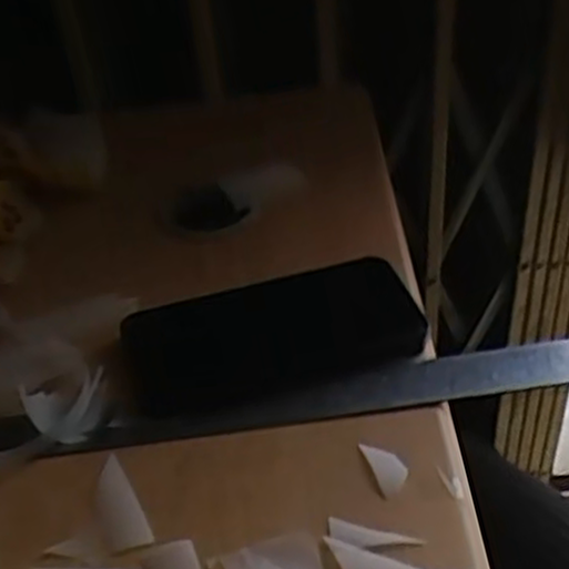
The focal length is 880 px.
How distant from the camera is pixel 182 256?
0.550 meters

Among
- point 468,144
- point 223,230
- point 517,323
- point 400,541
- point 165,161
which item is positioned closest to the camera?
point 400,541

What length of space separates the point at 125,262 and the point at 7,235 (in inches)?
2.87

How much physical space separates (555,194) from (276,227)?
466 millimetres

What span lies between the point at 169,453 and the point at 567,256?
2.223ft

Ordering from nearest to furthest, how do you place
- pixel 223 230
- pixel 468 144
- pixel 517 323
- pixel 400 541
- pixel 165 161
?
pixel 400 541 → pixel 223 230 → pixel 165 161 → pixel 468 144 → pixel 517 323

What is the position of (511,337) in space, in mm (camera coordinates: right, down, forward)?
(263, 62, 1021)

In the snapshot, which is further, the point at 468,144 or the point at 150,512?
the point at 468,144

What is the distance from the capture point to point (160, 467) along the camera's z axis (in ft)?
1.352

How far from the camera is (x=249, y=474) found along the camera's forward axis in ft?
1.334

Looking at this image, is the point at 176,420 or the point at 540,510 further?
the point at 540,510

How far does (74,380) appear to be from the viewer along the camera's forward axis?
17.70 inches

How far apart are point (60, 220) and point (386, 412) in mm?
255

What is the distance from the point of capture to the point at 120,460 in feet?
1.347

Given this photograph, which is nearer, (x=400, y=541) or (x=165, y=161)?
(x=400, y=541)

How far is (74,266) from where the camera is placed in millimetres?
549

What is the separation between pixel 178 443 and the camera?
1.378 ft

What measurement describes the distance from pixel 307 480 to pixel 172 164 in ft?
0.939

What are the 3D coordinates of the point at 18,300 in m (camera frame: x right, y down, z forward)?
(-0.157, 0.009, 0.514)

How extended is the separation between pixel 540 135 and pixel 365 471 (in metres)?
0.587

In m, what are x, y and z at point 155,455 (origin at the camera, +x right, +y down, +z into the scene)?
(-0.062, 0.082, 0.417)

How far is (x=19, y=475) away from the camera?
0.411 m

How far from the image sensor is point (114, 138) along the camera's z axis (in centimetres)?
61.6
